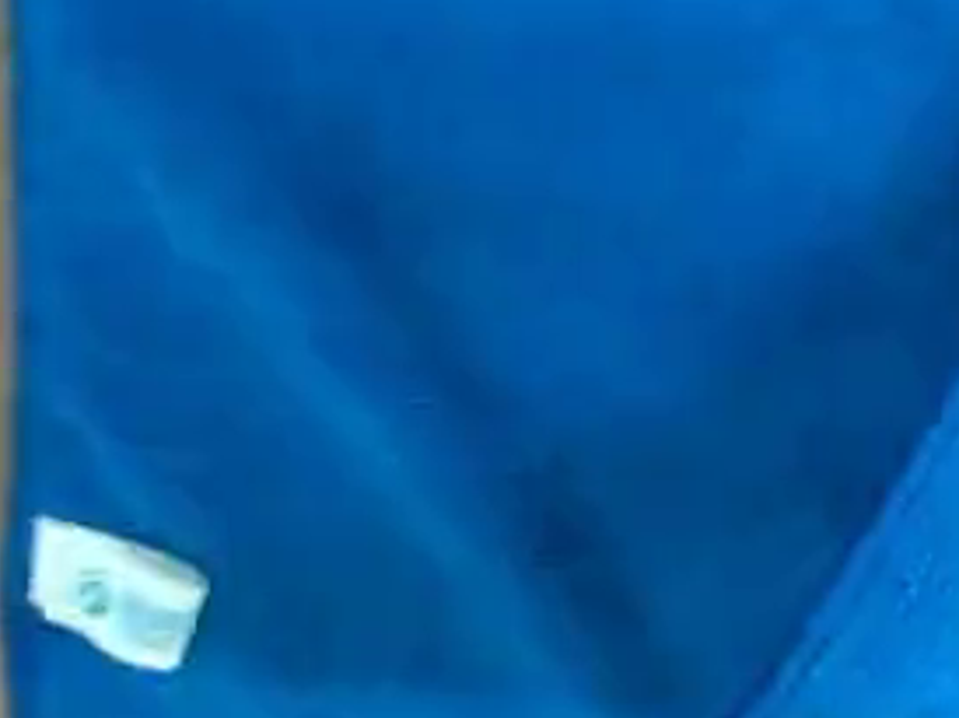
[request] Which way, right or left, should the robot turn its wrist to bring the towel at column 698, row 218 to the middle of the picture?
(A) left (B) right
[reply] (B)
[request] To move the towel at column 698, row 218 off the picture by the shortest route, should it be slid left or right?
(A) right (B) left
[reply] (A)
